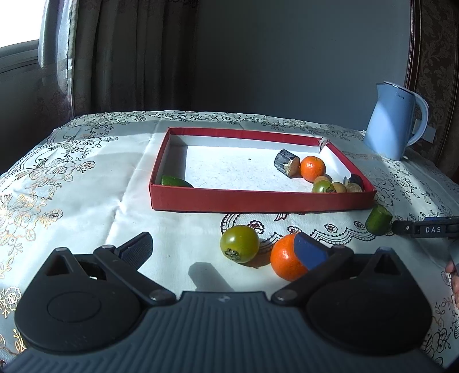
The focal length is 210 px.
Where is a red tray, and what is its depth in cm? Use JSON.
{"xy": [184, 145], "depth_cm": 37.7}
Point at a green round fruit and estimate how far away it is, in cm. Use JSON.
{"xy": [324, 185], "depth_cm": 25.6}
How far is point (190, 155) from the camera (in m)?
0.35
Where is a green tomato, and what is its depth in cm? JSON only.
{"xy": [239, 244], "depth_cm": 16.9}
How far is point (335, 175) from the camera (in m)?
0.35
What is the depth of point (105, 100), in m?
0.60
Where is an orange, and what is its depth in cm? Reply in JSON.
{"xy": [313, 166], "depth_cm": 30.7}
